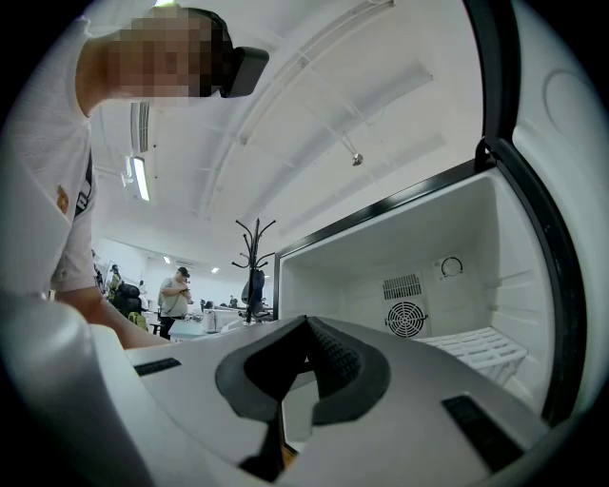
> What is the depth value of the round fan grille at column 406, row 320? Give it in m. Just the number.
0.27
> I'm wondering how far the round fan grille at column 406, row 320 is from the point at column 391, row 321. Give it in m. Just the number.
0.04
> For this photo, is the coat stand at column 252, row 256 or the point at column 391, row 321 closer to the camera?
point at column 391, row 321
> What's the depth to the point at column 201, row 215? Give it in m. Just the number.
4.07
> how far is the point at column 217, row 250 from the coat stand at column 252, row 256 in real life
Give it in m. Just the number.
4.94
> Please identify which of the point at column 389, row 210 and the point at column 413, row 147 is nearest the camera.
point at column 389, row 210
